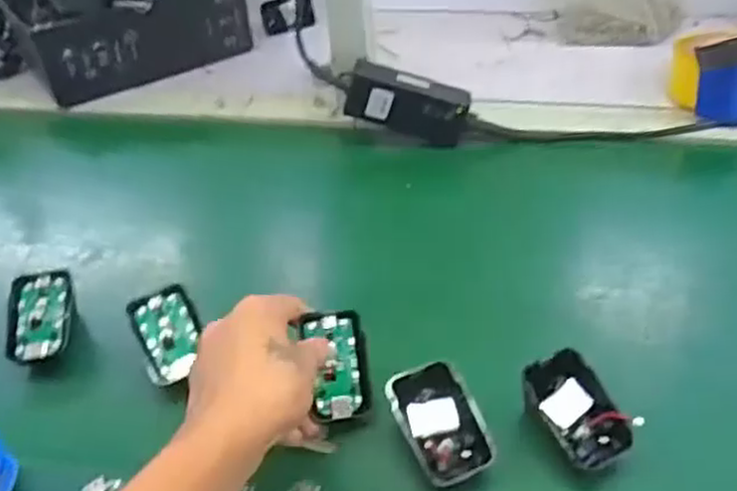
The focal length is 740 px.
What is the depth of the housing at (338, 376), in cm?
48.1
